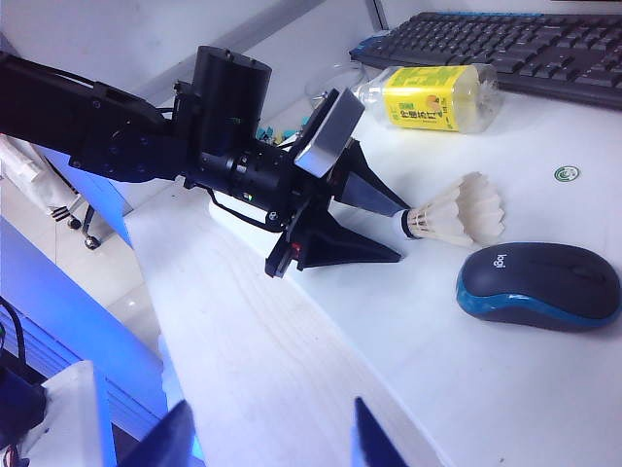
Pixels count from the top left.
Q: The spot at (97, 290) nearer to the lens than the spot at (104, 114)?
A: no
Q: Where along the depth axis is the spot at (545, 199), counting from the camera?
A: 359 millimeters
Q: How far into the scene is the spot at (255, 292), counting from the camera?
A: 510 millimeters
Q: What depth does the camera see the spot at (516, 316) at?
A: 279 millimeters
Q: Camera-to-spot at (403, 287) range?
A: 353 millimeters
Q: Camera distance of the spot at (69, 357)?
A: 776 millimeters
